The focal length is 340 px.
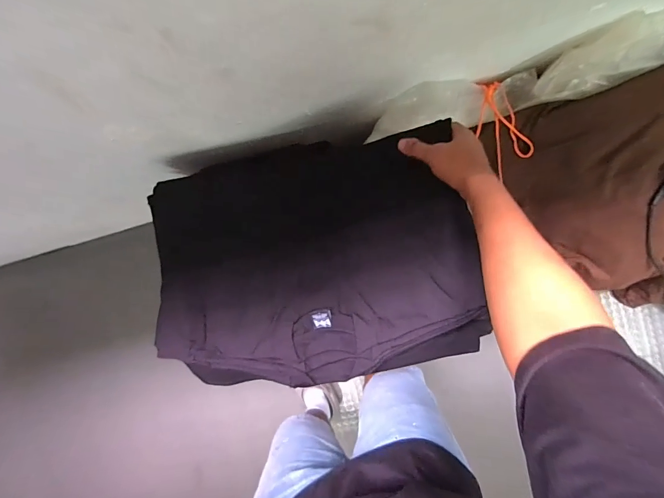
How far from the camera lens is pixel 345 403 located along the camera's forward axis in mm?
1403

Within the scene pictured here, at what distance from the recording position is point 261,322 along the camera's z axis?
1.977 feet

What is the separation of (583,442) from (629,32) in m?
0.665

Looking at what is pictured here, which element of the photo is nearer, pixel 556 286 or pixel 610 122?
pixel 556 286

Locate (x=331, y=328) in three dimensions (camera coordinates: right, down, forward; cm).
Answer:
(-0.1, 13.4, 58.2)

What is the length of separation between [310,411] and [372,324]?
735 mm

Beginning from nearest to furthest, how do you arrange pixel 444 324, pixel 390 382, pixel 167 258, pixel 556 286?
pixel 556 286 < pixel 444 324 < pixel 167 258 < pixel 390 382

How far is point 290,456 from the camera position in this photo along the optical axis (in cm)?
72.4

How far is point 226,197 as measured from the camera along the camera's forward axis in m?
0.654

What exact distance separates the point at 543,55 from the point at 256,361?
29.78 inches

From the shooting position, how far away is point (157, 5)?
30.2 centimetres

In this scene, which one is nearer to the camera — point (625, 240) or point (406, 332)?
point (406, 332)

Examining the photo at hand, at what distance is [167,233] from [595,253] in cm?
87.6

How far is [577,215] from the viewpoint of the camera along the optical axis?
0.731 meters

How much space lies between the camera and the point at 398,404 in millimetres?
703

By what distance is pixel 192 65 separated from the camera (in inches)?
14.27

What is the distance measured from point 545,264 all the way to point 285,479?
0.602 m

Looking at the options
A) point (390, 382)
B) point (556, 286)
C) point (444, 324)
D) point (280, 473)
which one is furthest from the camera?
point (390, 382)

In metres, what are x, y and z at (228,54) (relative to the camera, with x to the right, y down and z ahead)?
(-0.109, -0.205, 0.363)

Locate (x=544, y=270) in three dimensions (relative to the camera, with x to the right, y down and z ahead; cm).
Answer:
(22.2, 2.3, 35.9)

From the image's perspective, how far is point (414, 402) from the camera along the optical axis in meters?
0.704

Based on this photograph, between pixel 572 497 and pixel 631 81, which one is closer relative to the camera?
pixel 572 497

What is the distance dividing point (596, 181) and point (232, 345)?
0.782 m
